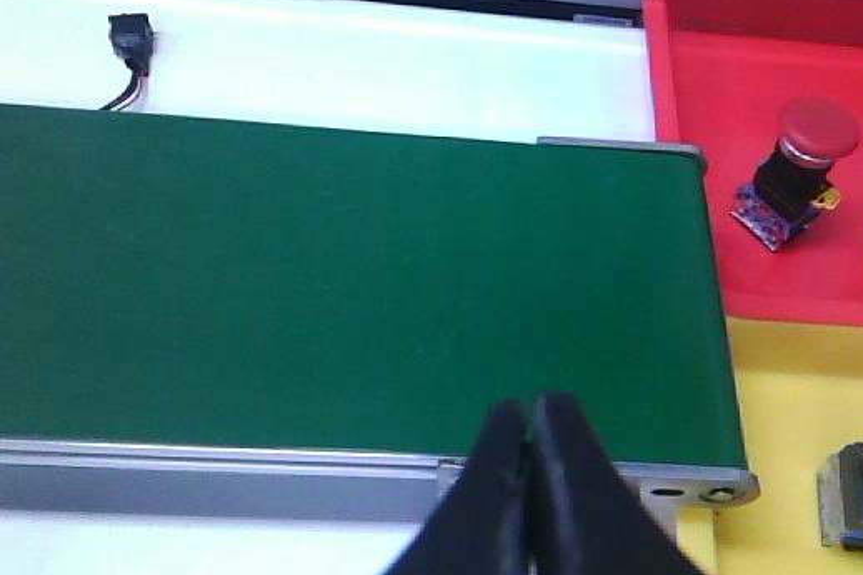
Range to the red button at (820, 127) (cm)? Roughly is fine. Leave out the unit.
38
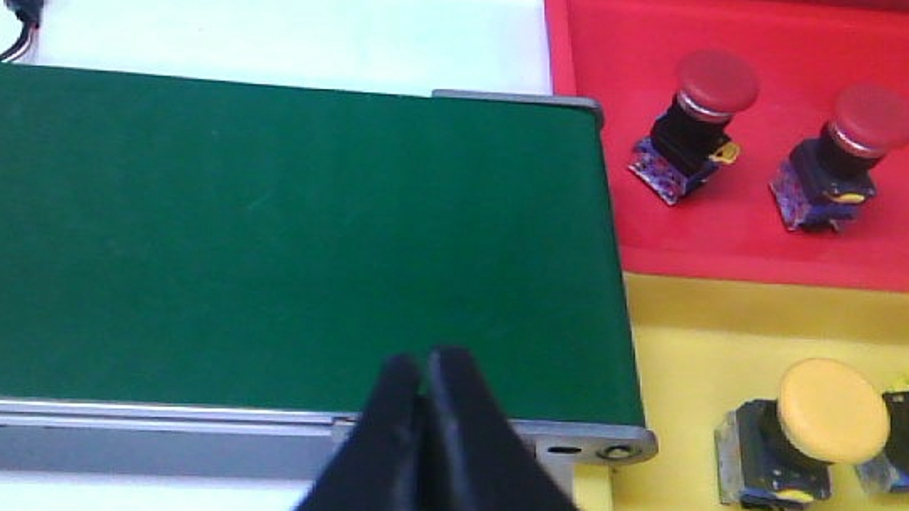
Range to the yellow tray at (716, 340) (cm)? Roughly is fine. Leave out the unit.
39
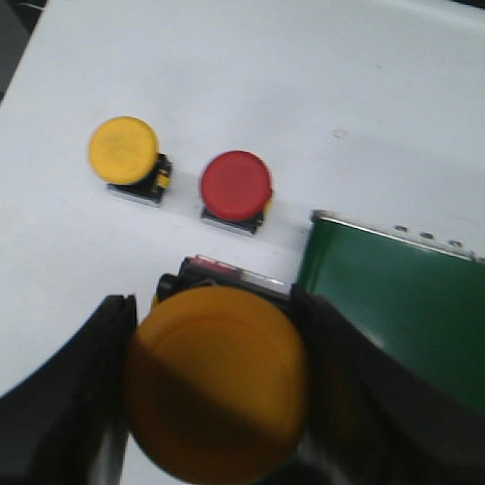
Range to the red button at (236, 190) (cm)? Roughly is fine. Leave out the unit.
27
